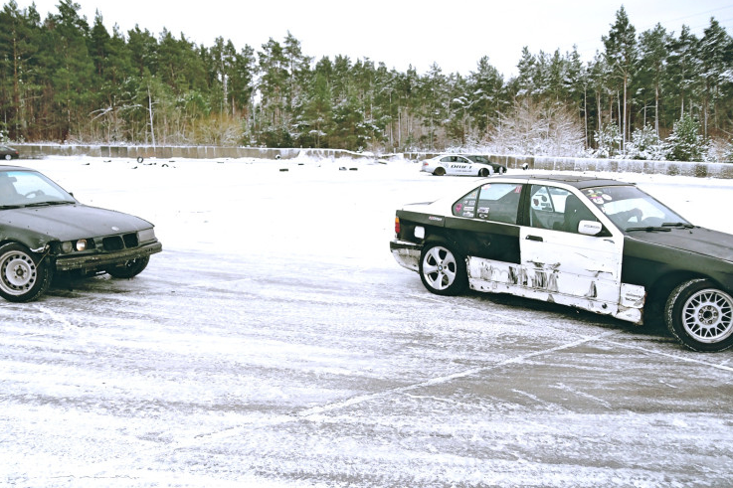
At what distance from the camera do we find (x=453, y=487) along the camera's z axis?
357cm

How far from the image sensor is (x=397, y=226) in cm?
883

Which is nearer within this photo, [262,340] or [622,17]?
[262,340]

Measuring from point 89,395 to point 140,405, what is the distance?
49cm

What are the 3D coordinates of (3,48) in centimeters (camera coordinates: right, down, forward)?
(-4043, -2180, 6975)

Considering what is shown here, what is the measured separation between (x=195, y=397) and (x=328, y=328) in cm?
220

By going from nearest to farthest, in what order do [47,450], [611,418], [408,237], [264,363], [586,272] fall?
[47,450]
[611,418]
[264,363]
[586,272]
[408,237]

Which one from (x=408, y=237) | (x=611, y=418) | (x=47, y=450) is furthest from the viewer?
(x=408, y=237)

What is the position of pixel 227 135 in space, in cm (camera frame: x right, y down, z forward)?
(-1622, -1255, 7375)

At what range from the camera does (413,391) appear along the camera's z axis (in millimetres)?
5030

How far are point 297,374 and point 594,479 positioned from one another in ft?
8.21

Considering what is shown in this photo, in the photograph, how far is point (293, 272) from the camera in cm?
978

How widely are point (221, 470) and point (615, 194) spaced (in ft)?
18.3

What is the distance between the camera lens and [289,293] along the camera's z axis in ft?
27.4

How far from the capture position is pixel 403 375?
17.7 feet

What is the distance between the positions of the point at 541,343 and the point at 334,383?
236cm

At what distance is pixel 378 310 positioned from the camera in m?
7.57

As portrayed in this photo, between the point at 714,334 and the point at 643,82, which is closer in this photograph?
the point at 714,334

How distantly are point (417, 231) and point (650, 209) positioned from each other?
109 inches

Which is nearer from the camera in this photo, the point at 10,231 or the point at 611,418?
the point at 611,418

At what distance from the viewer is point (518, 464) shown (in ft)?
12.7

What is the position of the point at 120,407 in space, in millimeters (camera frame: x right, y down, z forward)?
(-1789, 1195, 4500)

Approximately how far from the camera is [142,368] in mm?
5347
